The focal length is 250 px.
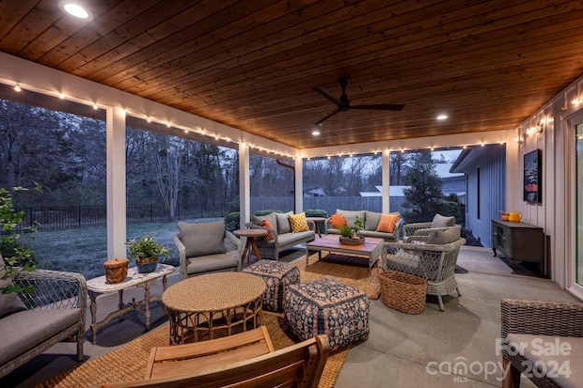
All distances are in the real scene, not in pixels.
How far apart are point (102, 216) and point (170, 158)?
2.52 meters

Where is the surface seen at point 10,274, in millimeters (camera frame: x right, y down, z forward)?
(-1696, 488, 1508)

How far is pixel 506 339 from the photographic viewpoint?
1558mm

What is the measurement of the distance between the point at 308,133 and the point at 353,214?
2251 millimetres

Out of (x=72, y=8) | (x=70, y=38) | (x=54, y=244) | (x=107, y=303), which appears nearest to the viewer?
(x=72, y=8)

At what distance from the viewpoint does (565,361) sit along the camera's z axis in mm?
1266

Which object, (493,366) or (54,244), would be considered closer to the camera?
(493,366)

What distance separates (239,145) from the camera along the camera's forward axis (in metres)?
5.54

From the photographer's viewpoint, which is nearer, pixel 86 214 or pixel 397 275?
pixel 397 275

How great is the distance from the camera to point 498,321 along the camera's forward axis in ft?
8.46

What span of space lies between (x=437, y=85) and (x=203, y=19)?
9.42 ft

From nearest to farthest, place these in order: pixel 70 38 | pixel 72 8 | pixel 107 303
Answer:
pixel 72 8 → pixel 70 38 → pixel 107 303

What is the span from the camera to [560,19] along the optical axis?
1.96m

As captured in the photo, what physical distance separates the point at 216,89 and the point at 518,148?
602 cm

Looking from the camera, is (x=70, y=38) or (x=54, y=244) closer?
(x=70, y=38)

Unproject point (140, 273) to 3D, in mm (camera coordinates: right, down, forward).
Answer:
(-1565, 828, 2588)

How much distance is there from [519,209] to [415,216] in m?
2.62

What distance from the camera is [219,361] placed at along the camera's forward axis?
140 cm

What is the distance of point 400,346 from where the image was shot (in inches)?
86.6

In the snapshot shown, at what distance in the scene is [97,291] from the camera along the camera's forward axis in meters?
2.18

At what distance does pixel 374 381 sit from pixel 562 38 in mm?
3309

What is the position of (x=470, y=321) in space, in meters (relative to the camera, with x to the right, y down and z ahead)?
(1.86, 1.33, 2.59)

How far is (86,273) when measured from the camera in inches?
159
